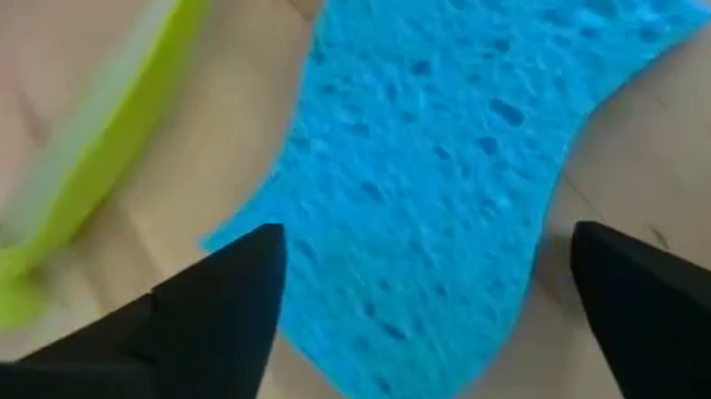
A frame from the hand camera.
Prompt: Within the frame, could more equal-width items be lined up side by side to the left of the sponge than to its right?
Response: yes

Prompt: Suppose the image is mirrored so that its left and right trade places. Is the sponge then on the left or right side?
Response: left

